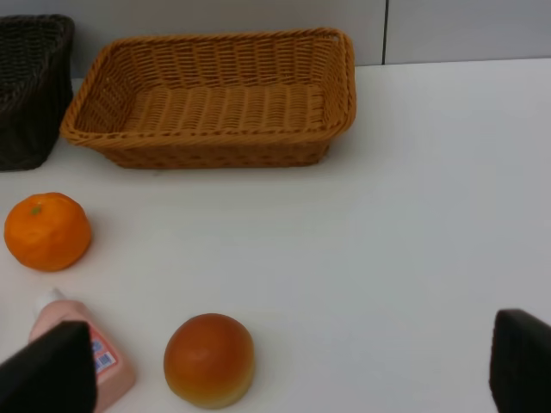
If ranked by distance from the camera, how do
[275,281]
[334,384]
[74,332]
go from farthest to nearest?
[275,281]
[334,384]
[74,332]

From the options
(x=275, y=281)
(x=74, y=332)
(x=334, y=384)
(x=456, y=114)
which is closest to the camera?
(x=74, y=332)

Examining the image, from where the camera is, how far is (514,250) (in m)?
0.456

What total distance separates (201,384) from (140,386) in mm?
75

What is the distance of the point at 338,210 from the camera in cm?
50.9

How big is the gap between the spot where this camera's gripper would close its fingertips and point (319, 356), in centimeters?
29.9

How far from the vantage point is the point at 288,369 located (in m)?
0.401

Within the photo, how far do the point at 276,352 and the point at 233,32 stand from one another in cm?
41.5

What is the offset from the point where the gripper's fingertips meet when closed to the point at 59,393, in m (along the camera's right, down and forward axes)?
(-0.047, 0.006, -0.016)

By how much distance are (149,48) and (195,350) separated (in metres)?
0.412

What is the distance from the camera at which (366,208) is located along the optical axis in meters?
0.507

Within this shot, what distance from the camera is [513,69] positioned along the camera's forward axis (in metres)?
0.641

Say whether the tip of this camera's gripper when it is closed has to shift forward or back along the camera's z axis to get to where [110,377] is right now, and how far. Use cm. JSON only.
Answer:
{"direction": "forward", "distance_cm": 26.4}

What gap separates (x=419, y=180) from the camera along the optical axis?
527mm

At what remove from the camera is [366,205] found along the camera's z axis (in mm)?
511

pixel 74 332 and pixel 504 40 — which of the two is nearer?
pixel 74 332

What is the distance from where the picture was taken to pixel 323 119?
600 mm

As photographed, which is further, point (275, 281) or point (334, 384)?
point (275, 281)

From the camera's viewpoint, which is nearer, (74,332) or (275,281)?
(74,332)

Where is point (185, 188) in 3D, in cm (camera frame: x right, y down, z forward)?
(-9.6, -2.4, 55.3)

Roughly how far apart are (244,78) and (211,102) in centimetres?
5.4

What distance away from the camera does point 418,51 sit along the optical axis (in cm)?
65.5

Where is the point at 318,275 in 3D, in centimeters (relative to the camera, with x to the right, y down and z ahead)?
(3.8, 5.8, 45.8)

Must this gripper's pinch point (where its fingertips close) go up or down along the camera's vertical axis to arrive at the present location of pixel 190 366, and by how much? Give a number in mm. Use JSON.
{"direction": "down", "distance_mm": 76}

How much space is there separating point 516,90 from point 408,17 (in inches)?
6.02

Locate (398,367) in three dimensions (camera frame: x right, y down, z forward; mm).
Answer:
(92, 119, 394)

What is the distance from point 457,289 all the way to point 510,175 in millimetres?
153
